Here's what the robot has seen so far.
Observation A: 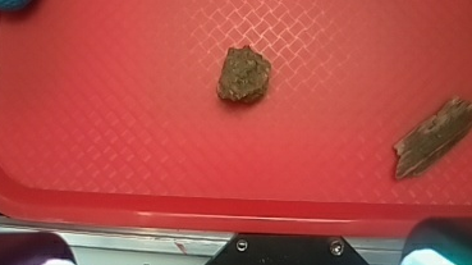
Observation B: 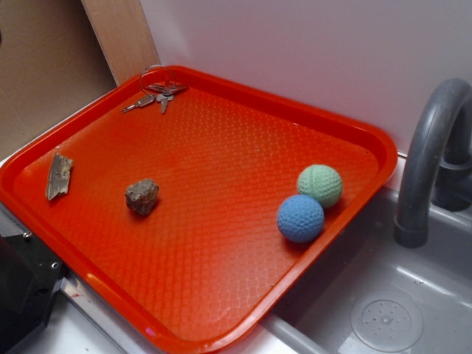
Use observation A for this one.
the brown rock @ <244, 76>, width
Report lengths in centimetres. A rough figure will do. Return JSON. {"result_cm": 3}
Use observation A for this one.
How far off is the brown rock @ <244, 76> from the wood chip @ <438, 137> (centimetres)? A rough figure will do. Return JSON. {"result_cm": 13}
